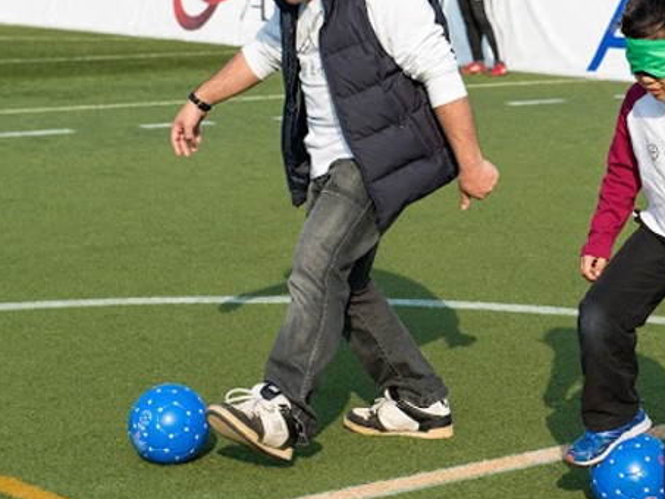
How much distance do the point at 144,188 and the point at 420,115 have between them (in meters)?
6.40

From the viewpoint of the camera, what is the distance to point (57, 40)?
81.4 feet

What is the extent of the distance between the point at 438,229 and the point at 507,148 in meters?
3.50

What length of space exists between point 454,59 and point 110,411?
1.98 meters

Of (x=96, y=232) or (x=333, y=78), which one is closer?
(x=333, y=78)

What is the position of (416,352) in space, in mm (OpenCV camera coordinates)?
(315, 389, 6722)

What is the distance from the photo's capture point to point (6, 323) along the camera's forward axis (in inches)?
332

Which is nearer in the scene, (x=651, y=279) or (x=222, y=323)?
(x=651, y=279)

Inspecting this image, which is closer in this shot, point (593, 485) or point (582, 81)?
point (593, 485)

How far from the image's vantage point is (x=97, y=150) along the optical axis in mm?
14287

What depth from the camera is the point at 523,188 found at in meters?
12.3

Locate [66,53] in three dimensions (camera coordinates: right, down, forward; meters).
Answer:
(-3.42, -2.52, 22.95)

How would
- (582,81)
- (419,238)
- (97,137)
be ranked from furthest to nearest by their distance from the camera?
(582,81)
(97,137)
(419,238)

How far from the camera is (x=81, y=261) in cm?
985

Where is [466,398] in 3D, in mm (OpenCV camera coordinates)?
(533, 595, 7135)

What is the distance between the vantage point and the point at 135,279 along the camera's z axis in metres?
9.38

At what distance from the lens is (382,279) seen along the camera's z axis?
9.41 metres

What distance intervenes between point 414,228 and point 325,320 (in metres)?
4.66

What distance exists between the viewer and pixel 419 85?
619 cm

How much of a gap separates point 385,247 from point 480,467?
4146 millimetres

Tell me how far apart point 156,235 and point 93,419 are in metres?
3.82

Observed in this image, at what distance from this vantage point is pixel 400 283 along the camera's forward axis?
931cm

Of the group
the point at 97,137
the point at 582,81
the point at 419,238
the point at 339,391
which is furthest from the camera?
the point at 582,81
